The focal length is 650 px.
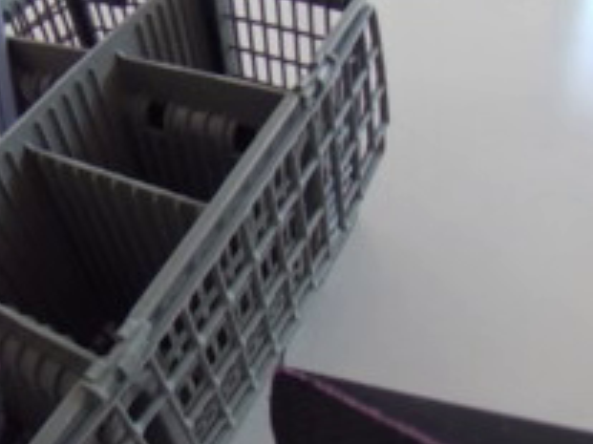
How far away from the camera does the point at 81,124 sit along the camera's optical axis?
20.4 cm

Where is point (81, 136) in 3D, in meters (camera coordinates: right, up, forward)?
(-0.070, 0.029, 0.205)

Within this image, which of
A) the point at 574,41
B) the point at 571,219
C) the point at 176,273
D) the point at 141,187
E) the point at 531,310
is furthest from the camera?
the point at 574,41

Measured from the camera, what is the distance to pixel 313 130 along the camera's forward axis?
0.636ft

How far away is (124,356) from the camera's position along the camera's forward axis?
0.13 metres

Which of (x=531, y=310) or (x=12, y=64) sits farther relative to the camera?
(x=531, y=310)

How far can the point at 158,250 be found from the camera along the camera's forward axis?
188 millimetres

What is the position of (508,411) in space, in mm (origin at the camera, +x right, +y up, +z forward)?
(86, -72, 240)

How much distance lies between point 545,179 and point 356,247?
10.9cm

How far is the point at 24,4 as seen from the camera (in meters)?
0.25

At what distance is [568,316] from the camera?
26.5cm

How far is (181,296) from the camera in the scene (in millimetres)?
146

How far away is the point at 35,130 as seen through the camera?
0.610 feet

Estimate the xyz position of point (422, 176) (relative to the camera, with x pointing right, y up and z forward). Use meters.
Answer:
(0.064, 0.022, 0.322)

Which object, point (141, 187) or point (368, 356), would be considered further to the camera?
point (368, 356)

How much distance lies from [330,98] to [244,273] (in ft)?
0.21

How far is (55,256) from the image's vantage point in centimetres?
20.5

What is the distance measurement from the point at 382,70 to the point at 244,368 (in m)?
0.12

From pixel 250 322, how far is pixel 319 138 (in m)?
0.06

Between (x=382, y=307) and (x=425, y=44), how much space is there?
0.634 feet

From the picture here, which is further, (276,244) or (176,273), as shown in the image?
(276,244)

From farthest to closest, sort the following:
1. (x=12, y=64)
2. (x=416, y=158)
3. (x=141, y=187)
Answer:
(x=416, y=158) > (x=12, y=64) > (x=141, y=187)

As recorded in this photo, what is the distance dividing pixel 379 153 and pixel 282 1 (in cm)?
7.1
